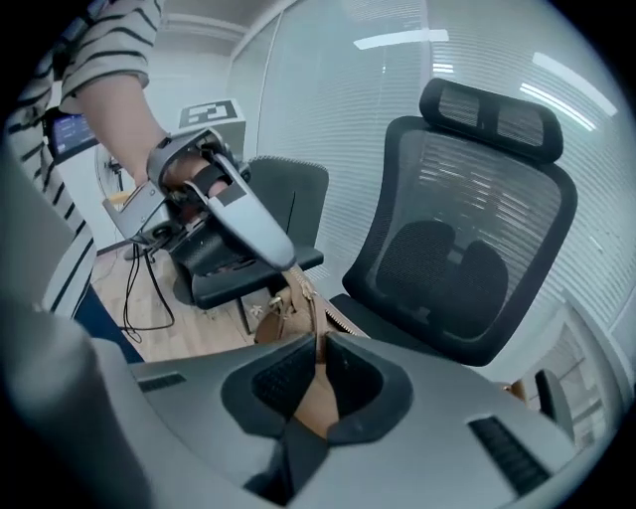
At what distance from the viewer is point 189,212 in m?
0.11

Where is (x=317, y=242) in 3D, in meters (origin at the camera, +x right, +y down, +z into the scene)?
(-0.009, -0.077, 0.832)

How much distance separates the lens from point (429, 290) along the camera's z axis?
0.998 feet

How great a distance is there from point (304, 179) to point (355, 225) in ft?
1.05

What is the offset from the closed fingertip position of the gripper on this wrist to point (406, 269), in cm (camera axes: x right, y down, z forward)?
(22.1, -1.9, 22.8)

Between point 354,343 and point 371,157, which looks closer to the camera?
point 354,343

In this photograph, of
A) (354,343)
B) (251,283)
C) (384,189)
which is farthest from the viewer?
(384,189)

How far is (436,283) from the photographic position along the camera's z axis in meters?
0.29

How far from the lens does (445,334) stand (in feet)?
0.94

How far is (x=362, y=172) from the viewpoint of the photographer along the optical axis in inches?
21.55

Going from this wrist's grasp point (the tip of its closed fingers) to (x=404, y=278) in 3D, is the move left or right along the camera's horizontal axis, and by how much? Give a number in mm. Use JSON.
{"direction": "right", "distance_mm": 220}

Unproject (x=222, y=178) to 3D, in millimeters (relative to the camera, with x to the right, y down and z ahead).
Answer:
(-70, -56, 90)

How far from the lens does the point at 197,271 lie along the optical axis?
0.423 ft

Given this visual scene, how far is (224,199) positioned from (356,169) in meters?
0.61

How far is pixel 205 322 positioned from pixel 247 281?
2.876 ft

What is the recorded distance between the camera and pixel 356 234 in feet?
2.14

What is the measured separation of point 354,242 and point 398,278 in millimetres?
346

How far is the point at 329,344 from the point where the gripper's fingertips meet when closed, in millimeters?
20

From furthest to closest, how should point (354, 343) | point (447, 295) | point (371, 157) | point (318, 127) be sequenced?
point (318, 127), point (371, 157), point (447, 295), point (354, 343)

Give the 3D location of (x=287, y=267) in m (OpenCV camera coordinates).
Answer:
(-0.023, 0.009, 0.107)

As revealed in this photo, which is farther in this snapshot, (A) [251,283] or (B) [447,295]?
(B) [447,295]

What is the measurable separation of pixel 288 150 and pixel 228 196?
91.5 centimetres

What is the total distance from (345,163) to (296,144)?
0.36 m

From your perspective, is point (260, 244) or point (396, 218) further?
point (396, 218)

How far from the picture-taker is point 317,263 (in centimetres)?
31.3

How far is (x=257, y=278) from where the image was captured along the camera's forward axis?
215 millimetres

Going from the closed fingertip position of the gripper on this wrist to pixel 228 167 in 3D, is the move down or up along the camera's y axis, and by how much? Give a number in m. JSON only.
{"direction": "up", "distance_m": 0.115}
